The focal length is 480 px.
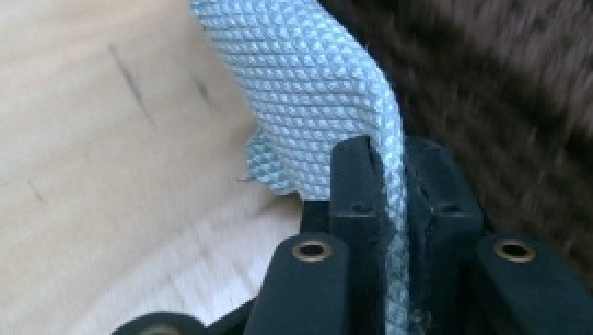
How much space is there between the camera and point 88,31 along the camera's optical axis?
18.9 centimetres

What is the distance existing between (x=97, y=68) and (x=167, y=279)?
3.37 inches

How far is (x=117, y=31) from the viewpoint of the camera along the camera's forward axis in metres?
0.188

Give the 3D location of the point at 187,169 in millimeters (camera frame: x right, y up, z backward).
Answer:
(-36, -1, -162)

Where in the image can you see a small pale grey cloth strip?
(311, 95)

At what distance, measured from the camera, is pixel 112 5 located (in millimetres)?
194

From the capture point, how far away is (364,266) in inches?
3.05

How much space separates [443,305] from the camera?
79 millimetres

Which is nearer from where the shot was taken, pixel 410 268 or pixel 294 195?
pixel 410 268

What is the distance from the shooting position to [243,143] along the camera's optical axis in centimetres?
16.5

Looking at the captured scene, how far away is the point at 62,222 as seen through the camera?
0.513 ft

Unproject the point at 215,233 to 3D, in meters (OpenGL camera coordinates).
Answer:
(-0.025, -0.020, -0.152)

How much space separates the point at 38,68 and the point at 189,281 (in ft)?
0.334

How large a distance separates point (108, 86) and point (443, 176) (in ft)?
0.447

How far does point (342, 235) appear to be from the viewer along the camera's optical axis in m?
0.077

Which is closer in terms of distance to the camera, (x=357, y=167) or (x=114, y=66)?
(x=357, y=167)

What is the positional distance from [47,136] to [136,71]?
3.8 centimetres

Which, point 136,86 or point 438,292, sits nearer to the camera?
point 438,292
